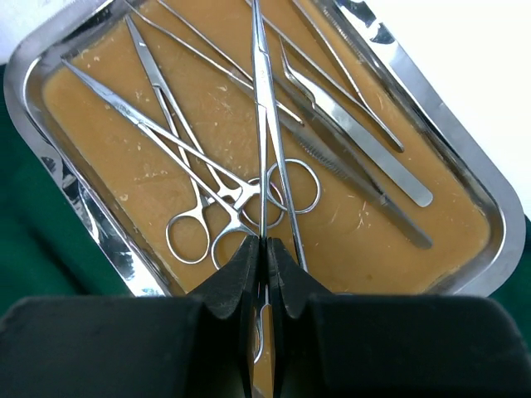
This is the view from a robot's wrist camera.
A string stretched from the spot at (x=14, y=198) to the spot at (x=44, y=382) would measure 0.19 m.
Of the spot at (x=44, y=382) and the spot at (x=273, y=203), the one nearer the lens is the spot at (x=44, y=382).
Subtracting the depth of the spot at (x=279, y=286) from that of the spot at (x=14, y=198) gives 0.09 m.
